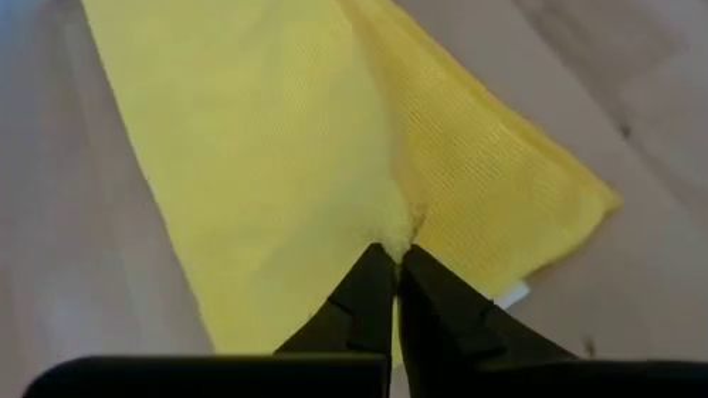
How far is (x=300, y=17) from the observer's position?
21.2 cm

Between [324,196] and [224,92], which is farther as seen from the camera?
[224,92]

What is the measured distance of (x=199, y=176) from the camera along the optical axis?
0.226 metres

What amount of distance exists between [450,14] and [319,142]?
3.16 inches

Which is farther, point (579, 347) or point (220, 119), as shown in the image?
point (220, 119)

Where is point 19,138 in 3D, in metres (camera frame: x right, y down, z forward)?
(-0.236, -0.043, 0.321)

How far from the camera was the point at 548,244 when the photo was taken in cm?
15.9

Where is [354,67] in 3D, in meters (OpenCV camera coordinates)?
(0.000, -0.056, 0.195)

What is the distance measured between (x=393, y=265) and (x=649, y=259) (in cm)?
10.8

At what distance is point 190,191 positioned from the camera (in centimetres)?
22.7

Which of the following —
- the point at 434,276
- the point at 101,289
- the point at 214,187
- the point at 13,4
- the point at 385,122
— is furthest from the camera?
the point at 13,4

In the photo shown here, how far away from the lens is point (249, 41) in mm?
225

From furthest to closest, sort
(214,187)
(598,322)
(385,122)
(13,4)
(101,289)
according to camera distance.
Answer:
(13,4)
(101,289)
(214,187)
(385,122)
(598,322)

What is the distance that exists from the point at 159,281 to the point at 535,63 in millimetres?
208

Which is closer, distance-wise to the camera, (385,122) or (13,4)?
(385,122)

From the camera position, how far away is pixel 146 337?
9.33 inches

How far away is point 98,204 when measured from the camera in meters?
0.272

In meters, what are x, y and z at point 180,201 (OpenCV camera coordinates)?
(-0.087, 0.001, 0.229)

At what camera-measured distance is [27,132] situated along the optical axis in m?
0.318

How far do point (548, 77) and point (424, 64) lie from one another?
4.8 cm

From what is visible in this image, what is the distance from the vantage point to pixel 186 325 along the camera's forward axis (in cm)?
22.8

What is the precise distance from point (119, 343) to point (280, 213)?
12.4 centimetres

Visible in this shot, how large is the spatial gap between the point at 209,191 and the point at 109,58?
0.123 meters
